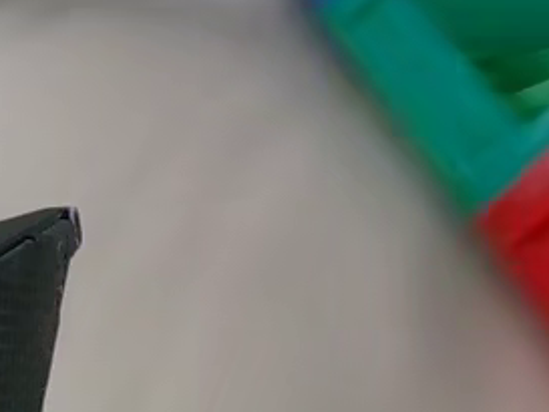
How far does the camera sit from point (165, 29)? A rough figure will do. -> 33 centimetres.
How far is point (354, 210) from point (11, 402)? A rough figure will do. -> 18 centimetres.
So how far is point (495, 358) from point (169, 402)? A rough figure will do. -> 9 centimetres.
Is point (429, 15) or is point (11, 402) the farther one from the camera? -> Point (429, 15).
Tell me the distance between the camera and point (495, 358). A rough figure will do. -> 21 centimetres.
Looking at this photo, what's the depth of point (354, 210)? A rough figure will do. -> 25 centimetres.
